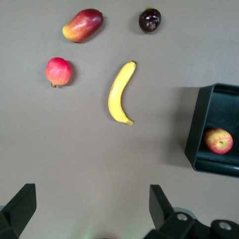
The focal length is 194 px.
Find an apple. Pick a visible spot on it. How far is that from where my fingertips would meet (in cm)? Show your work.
Where the fingertips would meet: pixel (92, 194), depth ≈ 16.4 cm
Apple: pixel (218, 141), depth ≈ 54.1 cm
Forward = object depth - fingertip depth = 54.1 - 16.4 = 37.7 cm
Right of the fingertips ≈ 33.1 cm
Down from the fingertips ≈ -0.6 cm
Straight-line distance = √(forward² + right² + down²) = √(37.7² + 33.1² + (-0.6)²) = 50.2 cm
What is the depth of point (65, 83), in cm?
57.6
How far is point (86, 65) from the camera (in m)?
0.599
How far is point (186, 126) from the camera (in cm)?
60.9
